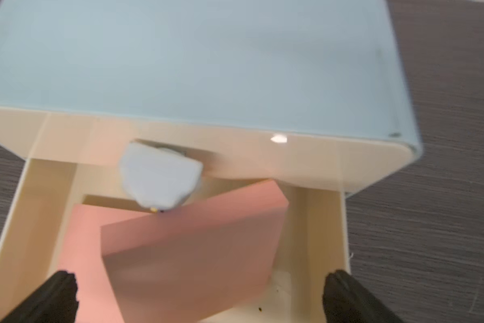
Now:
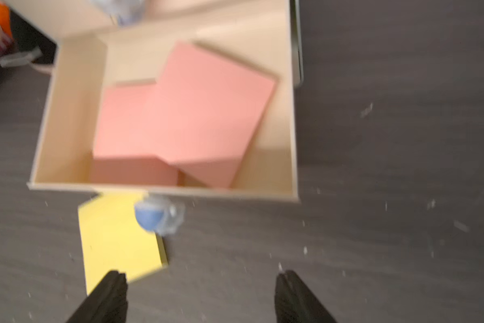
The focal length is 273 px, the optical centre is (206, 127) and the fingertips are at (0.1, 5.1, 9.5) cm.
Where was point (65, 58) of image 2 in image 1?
[30, 179]
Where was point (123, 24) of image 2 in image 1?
[160, 211]
